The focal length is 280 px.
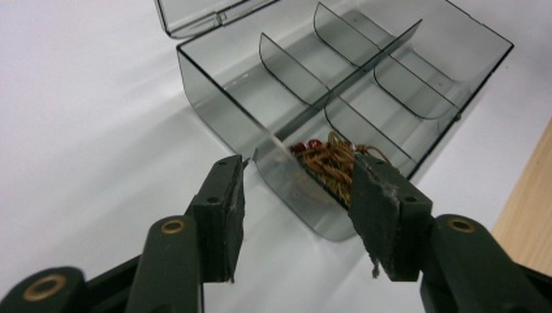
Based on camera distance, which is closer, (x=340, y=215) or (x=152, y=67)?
(x=340, y=215)

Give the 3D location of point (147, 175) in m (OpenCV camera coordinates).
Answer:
(-0.069, 0.010, 0.152)

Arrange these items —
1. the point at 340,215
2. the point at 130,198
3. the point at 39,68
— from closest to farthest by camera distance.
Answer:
the point at 340,215 → the point at 130,198 → the point at 39,68

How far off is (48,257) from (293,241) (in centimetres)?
11.4

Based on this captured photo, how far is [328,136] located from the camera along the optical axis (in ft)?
0.56

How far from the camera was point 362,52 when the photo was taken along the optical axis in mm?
228

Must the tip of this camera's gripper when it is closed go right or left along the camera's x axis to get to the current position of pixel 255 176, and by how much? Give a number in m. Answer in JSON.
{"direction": "left", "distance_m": 0.021}

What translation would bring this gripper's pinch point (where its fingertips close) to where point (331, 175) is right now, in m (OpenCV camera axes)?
(0.021, 0.003, 0.042)

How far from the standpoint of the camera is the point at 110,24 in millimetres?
196

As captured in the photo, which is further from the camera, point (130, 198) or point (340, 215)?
point (130, 198)

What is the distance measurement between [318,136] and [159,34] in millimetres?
134

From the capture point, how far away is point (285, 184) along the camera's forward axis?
5.62 inches

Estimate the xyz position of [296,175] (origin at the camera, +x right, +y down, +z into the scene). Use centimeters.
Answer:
(0.9, 0.8, 12.7)

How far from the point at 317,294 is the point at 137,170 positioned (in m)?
0.11

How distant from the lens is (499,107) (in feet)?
0.75

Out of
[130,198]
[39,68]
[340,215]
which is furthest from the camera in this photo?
[39,68]

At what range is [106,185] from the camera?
14.5cm

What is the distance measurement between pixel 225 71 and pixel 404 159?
13.0 cm

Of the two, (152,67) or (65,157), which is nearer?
(65,157)

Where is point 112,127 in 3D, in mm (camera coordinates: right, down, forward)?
(-94, -17, 161)

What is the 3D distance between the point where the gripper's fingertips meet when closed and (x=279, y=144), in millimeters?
17

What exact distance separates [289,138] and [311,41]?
0.310 feet

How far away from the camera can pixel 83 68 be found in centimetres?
17.6

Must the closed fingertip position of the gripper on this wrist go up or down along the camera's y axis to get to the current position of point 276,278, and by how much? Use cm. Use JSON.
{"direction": "down", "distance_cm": 5.3}

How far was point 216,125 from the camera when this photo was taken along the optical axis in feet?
0.53

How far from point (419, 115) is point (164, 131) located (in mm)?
177

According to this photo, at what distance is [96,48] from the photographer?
0.18 meters
